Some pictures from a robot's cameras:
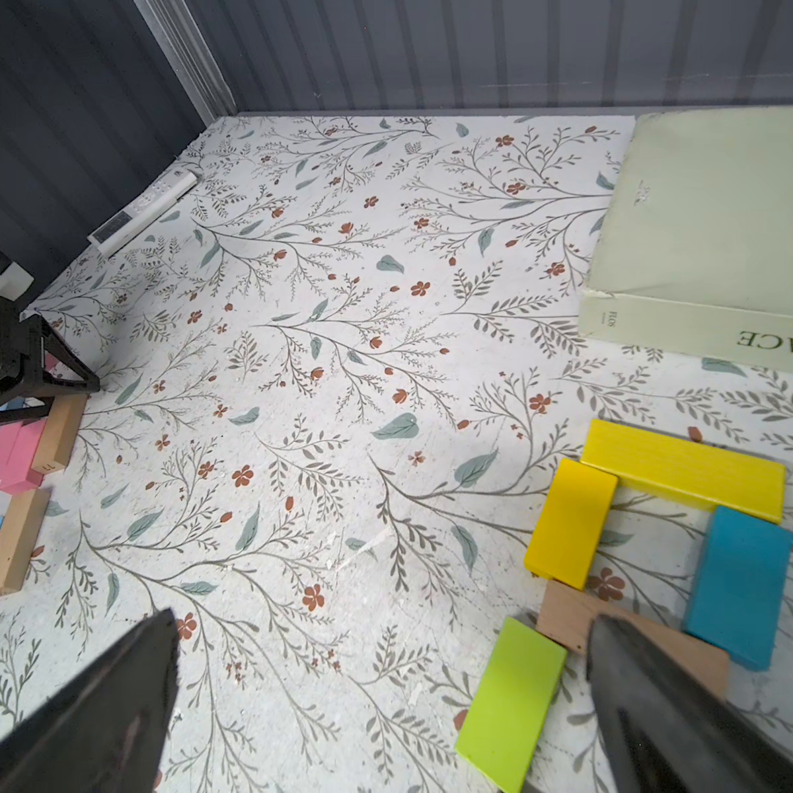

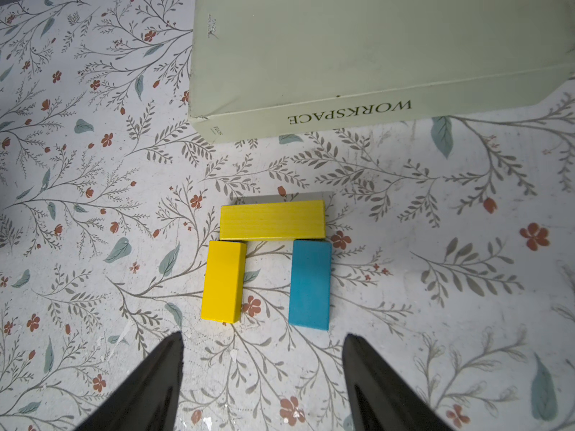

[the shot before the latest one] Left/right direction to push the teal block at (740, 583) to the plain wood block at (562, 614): left.
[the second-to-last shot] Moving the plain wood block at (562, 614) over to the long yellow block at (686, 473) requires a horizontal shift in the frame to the right.
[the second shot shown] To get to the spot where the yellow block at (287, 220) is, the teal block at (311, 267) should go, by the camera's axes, 2 cm to the left, 3 cm up and 1 cm forward.
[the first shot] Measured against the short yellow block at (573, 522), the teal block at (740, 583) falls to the right in the image.
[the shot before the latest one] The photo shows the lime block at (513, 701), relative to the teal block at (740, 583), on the left.
